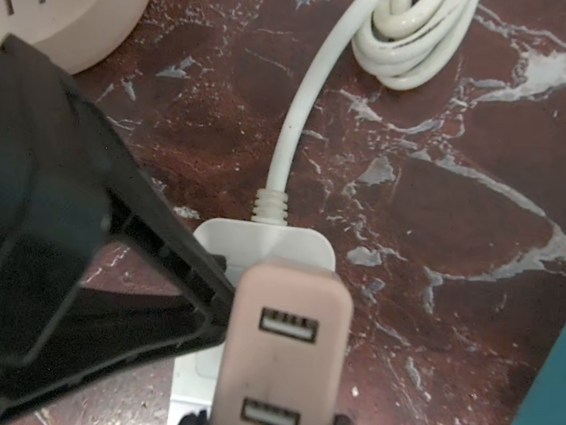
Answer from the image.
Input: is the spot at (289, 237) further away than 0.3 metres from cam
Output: No.
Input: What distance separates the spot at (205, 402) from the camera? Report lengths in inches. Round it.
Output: 5 inches.
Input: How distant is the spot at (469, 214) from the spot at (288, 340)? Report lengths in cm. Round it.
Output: 11 centimetres.
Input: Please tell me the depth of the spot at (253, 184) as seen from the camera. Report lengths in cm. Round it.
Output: 17 centimetres.
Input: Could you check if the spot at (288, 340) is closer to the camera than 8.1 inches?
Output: Yes.
